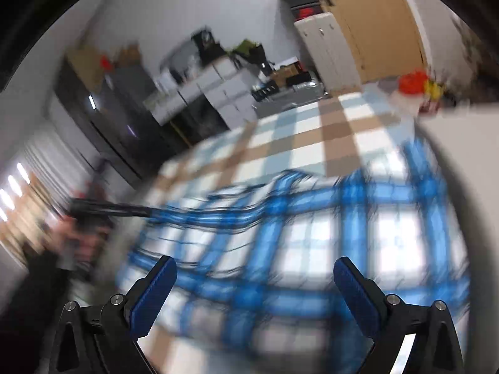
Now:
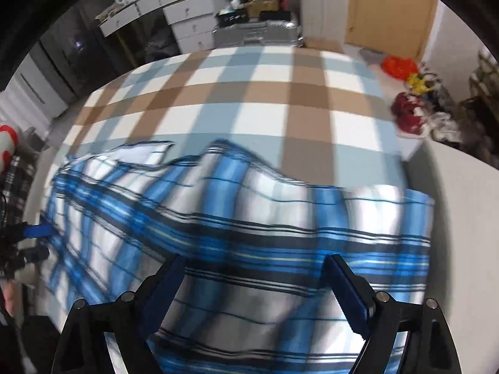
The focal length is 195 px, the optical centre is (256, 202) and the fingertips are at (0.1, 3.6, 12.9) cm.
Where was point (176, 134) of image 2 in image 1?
[250, 178]
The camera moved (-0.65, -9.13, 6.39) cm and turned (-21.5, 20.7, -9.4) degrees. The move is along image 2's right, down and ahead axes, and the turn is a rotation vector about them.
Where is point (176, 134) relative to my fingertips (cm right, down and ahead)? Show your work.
In image 1: (250, 178)
Lens distortion: too large to triangulate
Estimated depth ~ 23.2 cm
Right of the camera ~ -10.8 cm
Down from the camera ~ -9.2 cm
From the fingertips = (right, down, depth) - fingertips = (-10.8, -9.2, 23.2) - (0.1, 3.6, 12.9) = (-10.9, -12.8, 10.3) cm
Would closing now pinch that exact spot? no
